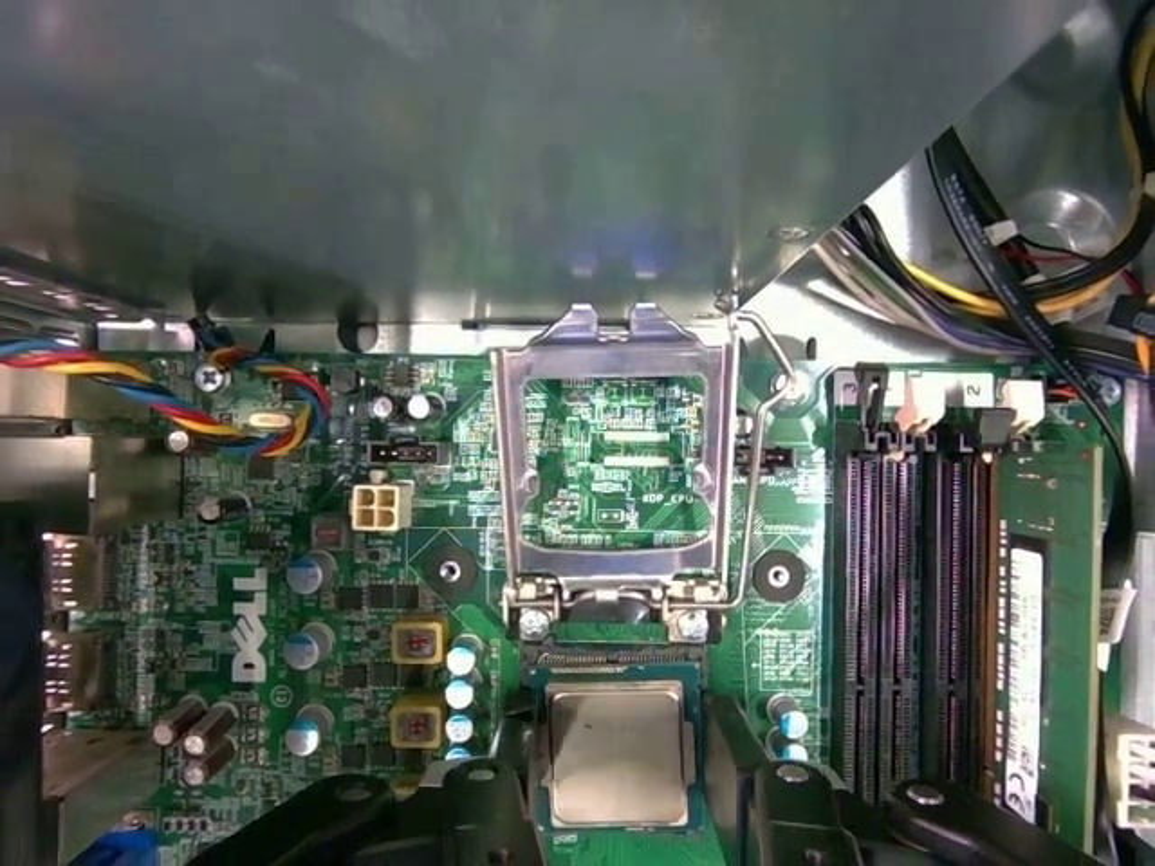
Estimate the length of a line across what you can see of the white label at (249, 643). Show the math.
Actual size ≈ 2.4 cm
Opposite edges: (249, 578), (249, 682)
Size in pixels = 682 - 578 = 104 px
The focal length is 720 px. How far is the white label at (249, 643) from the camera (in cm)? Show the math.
Depth = focal length · actual size / size in pixels = 720 · 2.4 / 104 = 16.6 cm
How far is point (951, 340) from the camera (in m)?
0.158
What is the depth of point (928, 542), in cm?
16.1
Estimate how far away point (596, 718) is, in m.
0.156
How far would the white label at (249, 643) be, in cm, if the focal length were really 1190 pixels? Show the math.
Depth = focal length · actual size / size in pixels = 1190 · 2.4 / 104 = 27.5 cm
